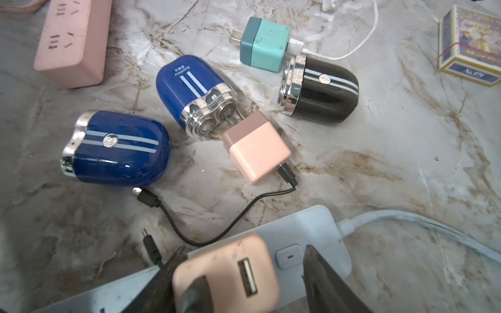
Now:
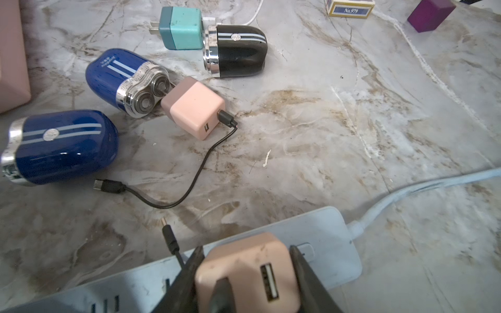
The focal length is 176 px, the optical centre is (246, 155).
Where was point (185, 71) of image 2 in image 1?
[253, 94]
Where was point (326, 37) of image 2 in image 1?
[429, 98]
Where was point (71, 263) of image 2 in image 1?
[96, 274]
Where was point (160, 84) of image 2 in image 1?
[227, 110]
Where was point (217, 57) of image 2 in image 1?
[297, 98]
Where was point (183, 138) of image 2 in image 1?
[233, 174]
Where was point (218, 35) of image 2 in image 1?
[304, 71]
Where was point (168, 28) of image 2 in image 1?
[251, 44]
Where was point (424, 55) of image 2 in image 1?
out of view
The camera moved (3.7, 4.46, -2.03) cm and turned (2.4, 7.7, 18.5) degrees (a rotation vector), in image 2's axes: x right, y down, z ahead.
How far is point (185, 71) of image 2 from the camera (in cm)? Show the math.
In image 1: (253, 94)
Lens distortion: small, but non-square pixels can throw off triangulation
Estimated depth: about 20.7 cm
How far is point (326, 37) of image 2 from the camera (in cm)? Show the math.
In image 1: (429, 98)
Lens distortion: small, but non-square pixels can throw off triangulation
Estimated depth: about 24.0 cm
